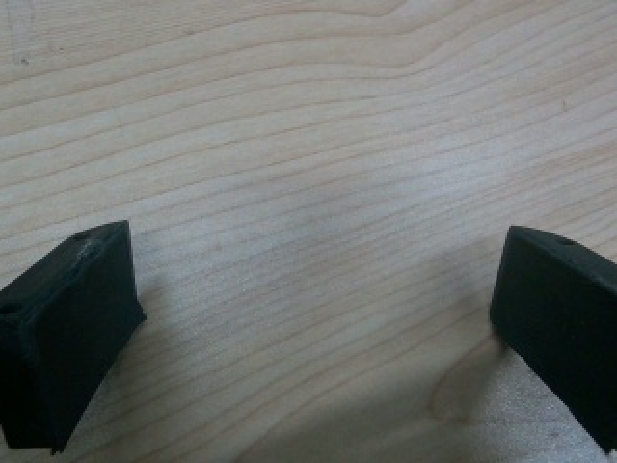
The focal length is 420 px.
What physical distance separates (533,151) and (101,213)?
0.406 feet

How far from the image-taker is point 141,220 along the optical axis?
108 millimetres

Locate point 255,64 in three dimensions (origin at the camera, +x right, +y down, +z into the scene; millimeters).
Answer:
(-17, -54, 135)

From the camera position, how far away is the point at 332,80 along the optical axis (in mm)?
134

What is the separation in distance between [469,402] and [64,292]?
8.5 cm

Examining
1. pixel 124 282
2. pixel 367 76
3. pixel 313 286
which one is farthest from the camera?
pixel 367 76

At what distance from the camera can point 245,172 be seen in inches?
4.61

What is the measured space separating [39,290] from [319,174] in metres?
0.076

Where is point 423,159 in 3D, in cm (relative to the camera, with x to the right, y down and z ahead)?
(3.3, -2.1, 12.3)

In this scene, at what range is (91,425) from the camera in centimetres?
8.7

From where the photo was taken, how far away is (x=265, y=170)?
118 mm

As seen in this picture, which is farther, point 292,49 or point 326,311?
point 292,49

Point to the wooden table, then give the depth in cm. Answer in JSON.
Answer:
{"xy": [272, 116], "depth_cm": 12.6}

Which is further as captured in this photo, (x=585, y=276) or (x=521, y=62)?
(x=521, y=62)

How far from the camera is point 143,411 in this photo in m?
0.089

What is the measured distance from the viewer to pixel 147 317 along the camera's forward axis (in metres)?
0.098

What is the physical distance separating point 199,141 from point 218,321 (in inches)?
2.11

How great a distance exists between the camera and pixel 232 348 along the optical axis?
96 mm
